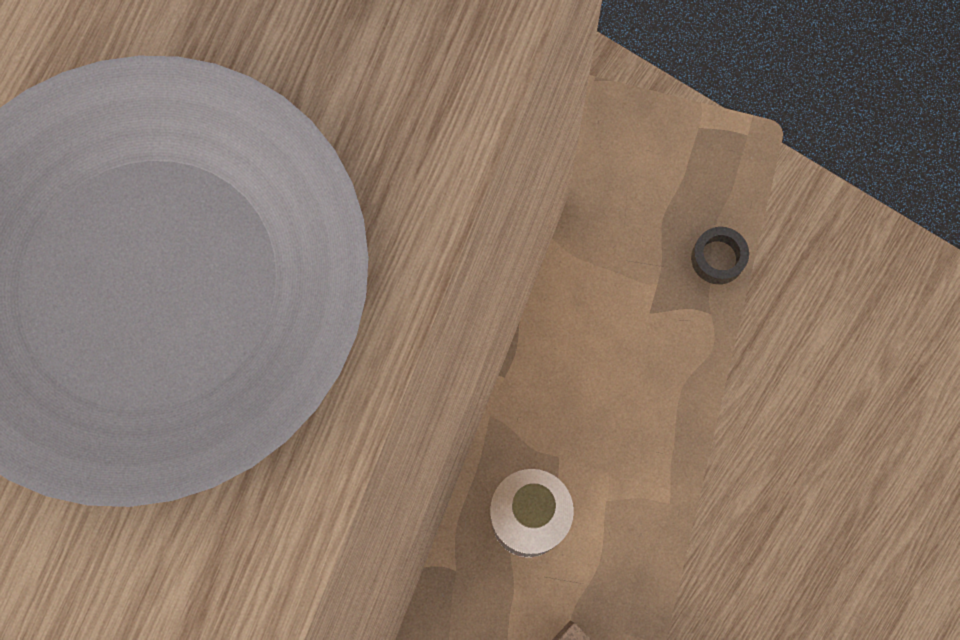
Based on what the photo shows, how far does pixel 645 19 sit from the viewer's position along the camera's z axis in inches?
69.38

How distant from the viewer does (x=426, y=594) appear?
93.0 cm

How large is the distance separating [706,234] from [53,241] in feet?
2.05

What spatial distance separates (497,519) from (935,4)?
4.403 ft

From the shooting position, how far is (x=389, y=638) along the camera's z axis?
859 millimetres

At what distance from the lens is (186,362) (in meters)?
0.47

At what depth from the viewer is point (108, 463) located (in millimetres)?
453

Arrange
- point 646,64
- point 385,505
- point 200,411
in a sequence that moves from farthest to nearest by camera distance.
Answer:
point 646,64, point 385,505, point 200,411

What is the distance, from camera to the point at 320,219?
1.559 feet

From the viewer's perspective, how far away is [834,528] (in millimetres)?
937

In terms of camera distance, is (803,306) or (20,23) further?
(803,306)

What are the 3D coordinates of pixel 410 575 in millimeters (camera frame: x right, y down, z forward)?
(-52, 191, 837)

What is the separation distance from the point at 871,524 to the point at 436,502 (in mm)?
378

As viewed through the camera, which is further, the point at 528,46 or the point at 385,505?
the point at 385,505

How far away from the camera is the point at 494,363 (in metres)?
0.88

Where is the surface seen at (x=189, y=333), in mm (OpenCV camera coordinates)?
(-123, 6, 476)

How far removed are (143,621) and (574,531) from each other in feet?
1.76
